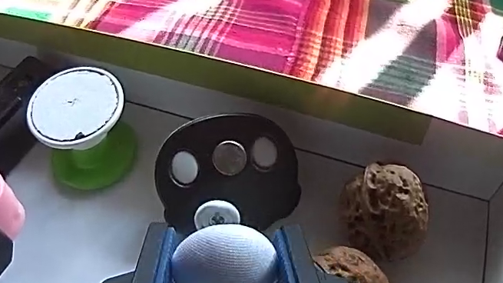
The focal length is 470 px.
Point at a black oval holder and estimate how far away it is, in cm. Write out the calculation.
Pixel: (263, 194)
Edge pixels: (154, 176), (297, 170)
Span in the image = √((297 - 154)² + (176 - 170)²) = 143 px
Physical span ≈ 4.6 cm
Depth = focal length · physical span / span in the image = 470 · 4.6 / 143 = 15.1 cm
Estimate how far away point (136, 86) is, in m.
0.182
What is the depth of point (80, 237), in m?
0.155
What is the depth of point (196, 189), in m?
0.147
